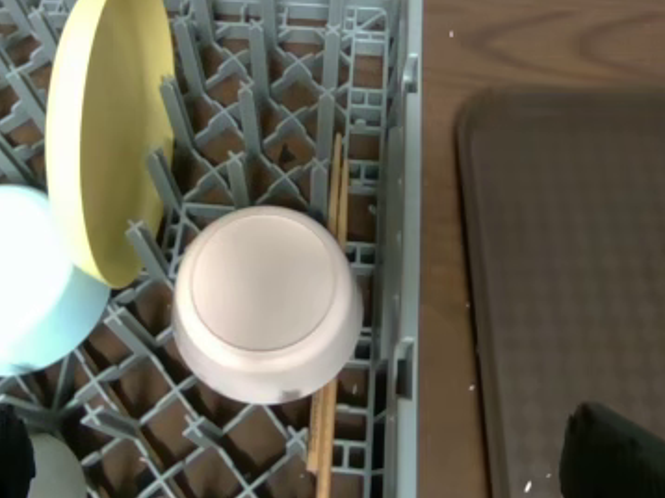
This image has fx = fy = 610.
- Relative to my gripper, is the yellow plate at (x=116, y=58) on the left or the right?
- Left, that's it.
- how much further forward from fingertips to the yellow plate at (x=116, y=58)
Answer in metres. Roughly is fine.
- The yellow plate at (x=116, y=58) is 0.28 metres ahead.
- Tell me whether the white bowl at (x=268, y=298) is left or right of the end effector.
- Hmm, left.
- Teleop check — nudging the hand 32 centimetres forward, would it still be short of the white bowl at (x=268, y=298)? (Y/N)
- N
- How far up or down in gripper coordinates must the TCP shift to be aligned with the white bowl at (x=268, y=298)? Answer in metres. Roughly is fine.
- You'd move 0.11 metres down.
